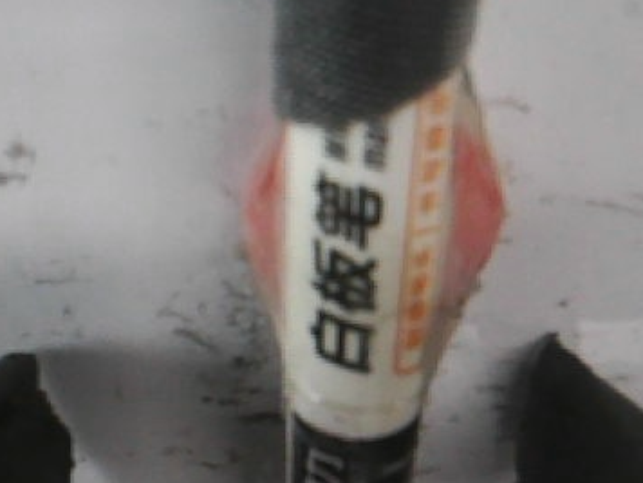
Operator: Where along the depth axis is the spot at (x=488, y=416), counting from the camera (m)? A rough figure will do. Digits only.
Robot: 0.13
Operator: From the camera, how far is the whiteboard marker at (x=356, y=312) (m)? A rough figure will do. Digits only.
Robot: 0.09
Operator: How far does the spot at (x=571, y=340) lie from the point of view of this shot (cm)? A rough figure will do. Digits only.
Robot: 12
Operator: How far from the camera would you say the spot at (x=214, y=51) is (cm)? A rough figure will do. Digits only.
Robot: 10
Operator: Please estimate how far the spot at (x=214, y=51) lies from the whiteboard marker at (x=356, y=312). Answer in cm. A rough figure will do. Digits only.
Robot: 3
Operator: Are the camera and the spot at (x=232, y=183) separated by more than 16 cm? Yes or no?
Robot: no
